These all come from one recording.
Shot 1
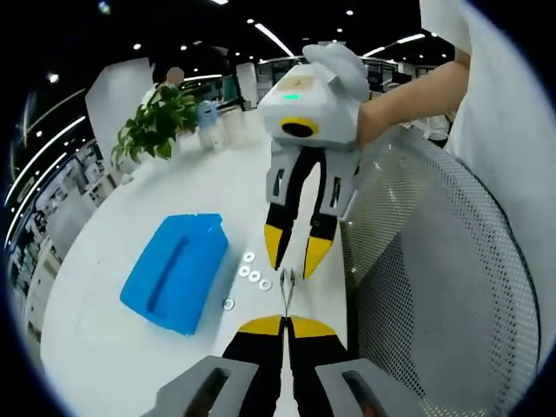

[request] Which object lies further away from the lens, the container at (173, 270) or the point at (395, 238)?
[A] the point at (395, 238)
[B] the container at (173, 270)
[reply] B
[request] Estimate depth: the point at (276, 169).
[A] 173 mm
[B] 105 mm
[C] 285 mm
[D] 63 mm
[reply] A
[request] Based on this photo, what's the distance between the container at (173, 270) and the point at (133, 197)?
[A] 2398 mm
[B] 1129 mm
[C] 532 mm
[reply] C
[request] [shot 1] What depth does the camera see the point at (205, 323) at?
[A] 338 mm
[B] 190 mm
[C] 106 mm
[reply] B
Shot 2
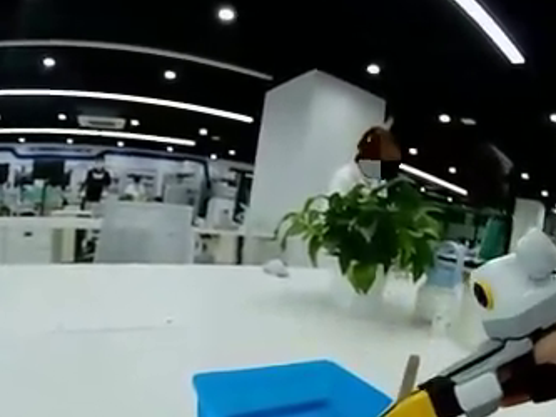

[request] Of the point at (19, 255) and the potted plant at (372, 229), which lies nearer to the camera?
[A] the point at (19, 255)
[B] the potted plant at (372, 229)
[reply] B
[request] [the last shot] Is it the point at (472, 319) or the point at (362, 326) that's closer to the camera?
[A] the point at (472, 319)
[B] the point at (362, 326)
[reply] A
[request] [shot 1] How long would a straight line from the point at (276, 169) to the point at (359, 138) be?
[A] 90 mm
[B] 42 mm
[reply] A
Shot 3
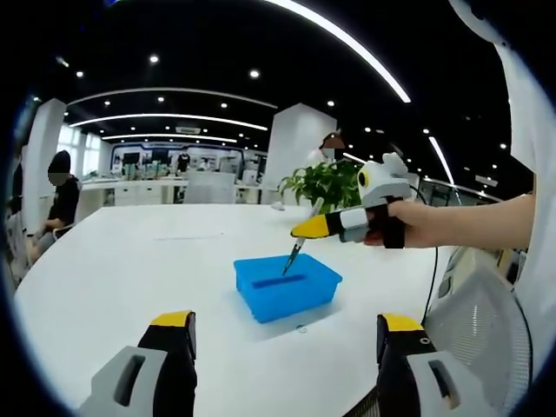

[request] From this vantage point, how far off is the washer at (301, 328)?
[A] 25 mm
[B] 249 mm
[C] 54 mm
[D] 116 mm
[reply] B
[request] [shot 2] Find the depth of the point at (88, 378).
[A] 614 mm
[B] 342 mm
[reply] B
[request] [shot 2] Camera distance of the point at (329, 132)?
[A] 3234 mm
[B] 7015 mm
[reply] A
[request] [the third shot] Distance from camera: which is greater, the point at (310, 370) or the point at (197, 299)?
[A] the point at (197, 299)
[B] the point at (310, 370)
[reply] A
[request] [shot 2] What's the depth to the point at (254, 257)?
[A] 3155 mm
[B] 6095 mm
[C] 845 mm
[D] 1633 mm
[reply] A
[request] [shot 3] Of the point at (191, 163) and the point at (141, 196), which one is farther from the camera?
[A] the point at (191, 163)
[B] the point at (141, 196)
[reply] A
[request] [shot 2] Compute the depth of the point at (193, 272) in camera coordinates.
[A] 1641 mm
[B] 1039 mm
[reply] B
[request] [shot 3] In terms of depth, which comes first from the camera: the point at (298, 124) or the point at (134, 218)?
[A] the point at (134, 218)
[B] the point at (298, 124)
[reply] A
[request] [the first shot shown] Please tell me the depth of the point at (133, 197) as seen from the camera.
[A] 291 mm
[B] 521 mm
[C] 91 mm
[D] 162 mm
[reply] B
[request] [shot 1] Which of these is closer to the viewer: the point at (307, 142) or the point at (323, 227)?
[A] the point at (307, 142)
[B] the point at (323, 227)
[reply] A
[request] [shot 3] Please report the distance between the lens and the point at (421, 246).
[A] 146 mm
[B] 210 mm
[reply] B
